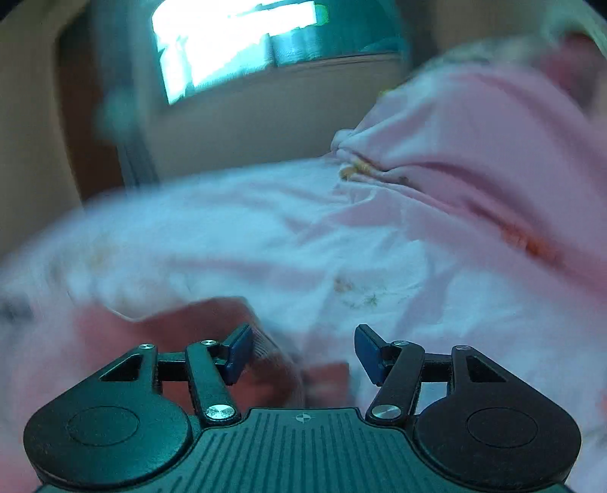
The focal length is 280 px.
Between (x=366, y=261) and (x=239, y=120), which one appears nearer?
(x=366, y=261)

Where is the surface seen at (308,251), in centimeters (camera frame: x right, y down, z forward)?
(0.2, -1.0, 27.1)

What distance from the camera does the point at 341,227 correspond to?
0.305 m

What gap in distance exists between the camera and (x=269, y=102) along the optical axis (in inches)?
51.15

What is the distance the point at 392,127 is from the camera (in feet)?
1.134

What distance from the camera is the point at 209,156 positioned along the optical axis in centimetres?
148.6

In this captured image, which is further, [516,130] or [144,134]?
[144,134]

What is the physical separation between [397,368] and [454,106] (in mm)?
300

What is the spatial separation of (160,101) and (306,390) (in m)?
1.879

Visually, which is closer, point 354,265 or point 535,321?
point 535,321

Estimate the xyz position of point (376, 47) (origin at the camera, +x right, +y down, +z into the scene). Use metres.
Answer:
(0.369, -1.123, 1.125)

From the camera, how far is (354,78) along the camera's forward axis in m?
1.158

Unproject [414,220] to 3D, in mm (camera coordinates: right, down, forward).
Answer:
(108, -42, 267)

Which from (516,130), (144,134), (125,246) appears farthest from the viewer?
(144,134)

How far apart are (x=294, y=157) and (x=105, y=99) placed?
132.9cm

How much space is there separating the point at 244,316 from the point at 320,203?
269 millimetres

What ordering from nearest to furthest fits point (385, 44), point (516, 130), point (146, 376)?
point (146, 376) < point (516, 130) < point (385, 44)

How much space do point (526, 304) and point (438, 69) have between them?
0.316 metres

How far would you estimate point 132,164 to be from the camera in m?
1.483

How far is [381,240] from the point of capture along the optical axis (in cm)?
25.8

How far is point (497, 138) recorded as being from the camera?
21.8 centimetres

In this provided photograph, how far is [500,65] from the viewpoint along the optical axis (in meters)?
0.214

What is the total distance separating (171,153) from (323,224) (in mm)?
1601
